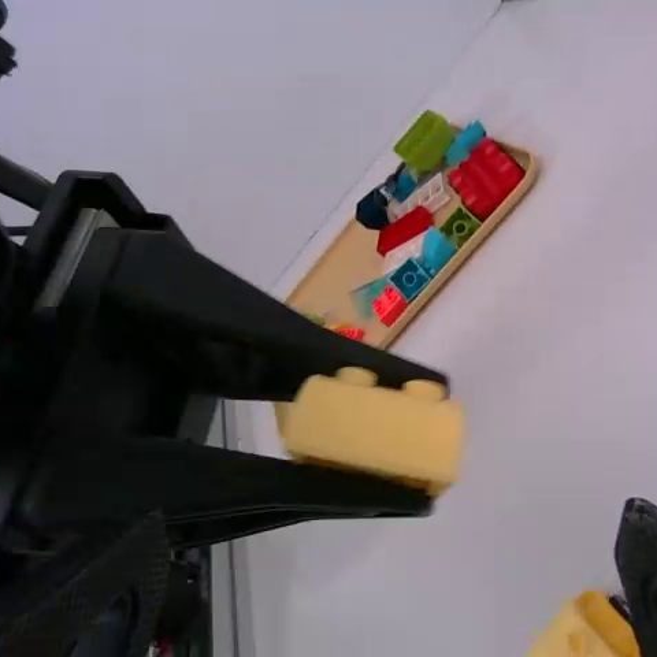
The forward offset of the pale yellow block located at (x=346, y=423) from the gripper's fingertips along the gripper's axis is 2.3 centimetres.
